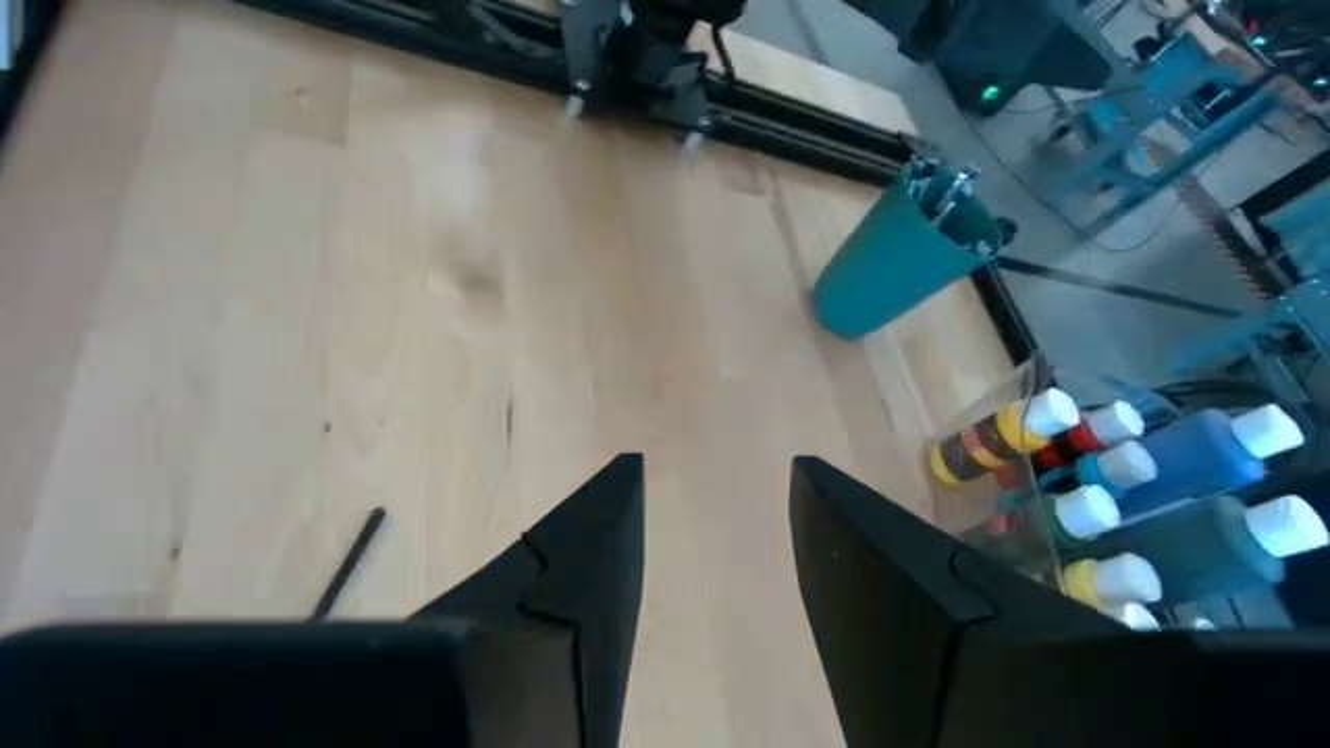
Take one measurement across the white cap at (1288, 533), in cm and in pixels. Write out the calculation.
Actual size ≈ 2.8 cm
Edge pixels: (1277, 500), (1295, 553)
Size in pixels = √((1295 − 1277)² + (553 − 500)²) = 56 px
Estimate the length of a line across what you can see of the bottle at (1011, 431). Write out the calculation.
Actual size ≈ 10.2 cm
Edge pixels: (931, 469), (1072, 403)
Size in pixels = √((1072 − 931)² + (469 − 403)²) = 156 px
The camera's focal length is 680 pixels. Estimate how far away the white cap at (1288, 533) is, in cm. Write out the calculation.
Distance from the camera = focal length × actual size ÷ size in pixels = 680 × 2.8 ÷ 56 = 34.0 cm
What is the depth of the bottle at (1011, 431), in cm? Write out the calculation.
Distance from the camera = focal length × actual size ÷ size in pixels = 680 × 10.2 ÷ 156 = 44.5 cm
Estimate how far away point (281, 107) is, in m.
0.400
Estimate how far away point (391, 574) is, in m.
0.296
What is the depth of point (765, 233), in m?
0.553
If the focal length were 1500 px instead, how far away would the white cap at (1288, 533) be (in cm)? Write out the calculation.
Distance from the camera = focal length × actual size ÷ size in pixels = 1500 × 2.8 ÷ 56 = 75.0 cm
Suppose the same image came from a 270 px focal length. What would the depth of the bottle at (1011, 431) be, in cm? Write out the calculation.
Distance from the camera = focal length × actual size ÷ size in pixels = 270 × 10.2 ÷ 156 = 17.7 cm
